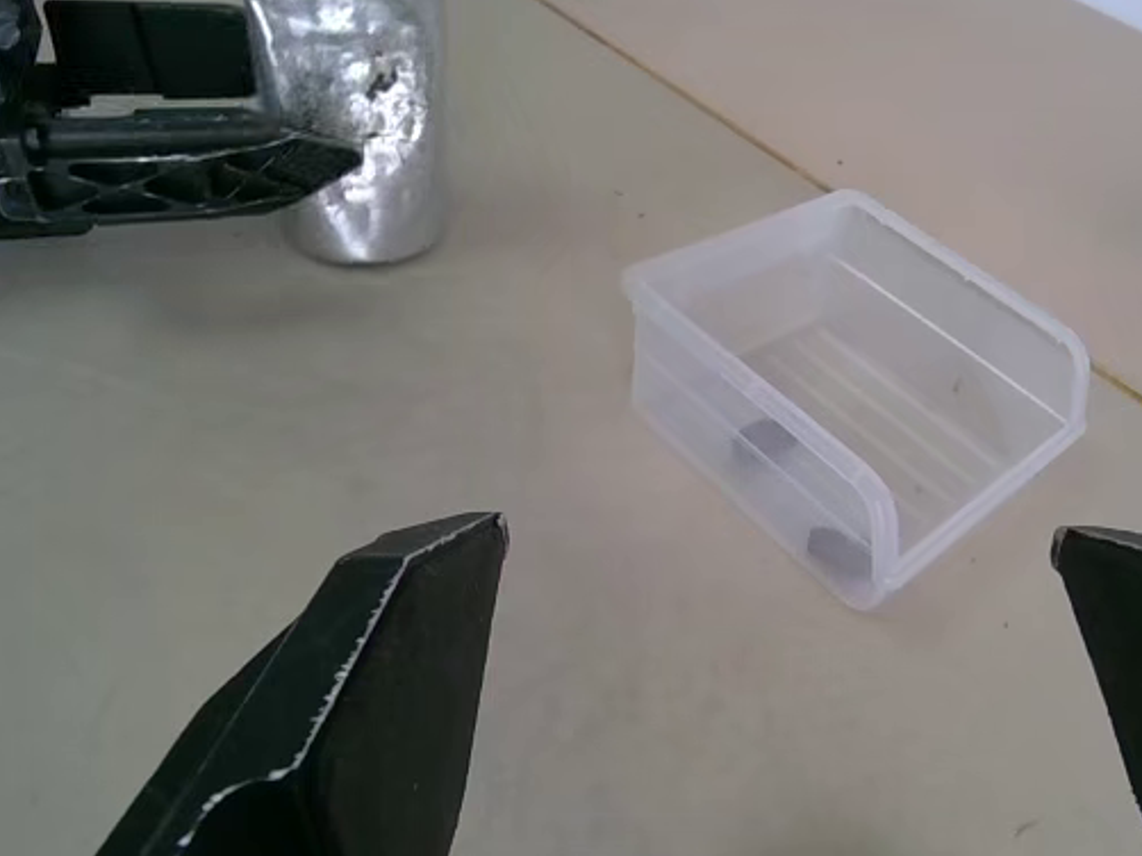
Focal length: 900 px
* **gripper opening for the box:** 11.0 centimetres
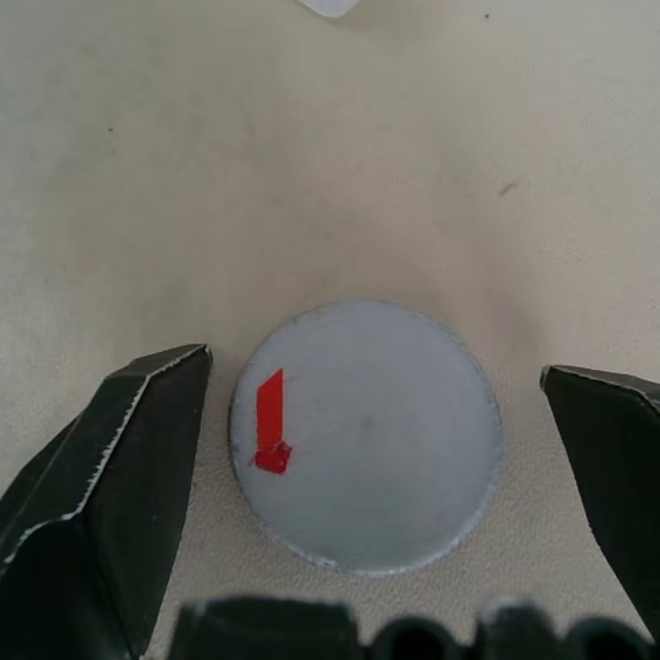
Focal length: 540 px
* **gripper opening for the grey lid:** 4.8 centimetres
